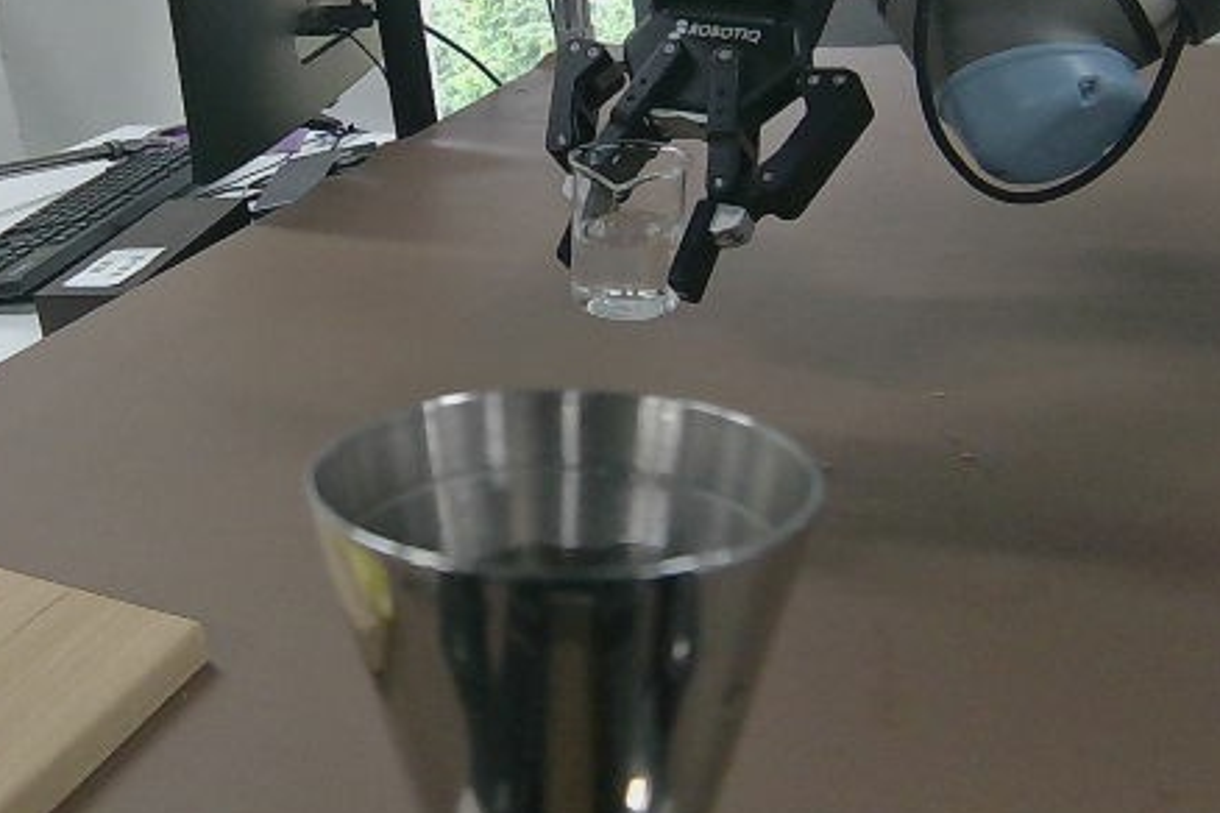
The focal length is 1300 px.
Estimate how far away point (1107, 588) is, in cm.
44.7
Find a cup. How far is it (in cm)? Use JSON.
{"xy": [630, 207], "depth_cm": 50.5}
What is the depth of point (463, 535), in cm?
16.6
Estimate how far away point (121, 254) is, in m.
1.052
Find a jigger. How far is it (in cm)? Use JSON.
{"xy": [488, 616], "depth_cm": 12.9}
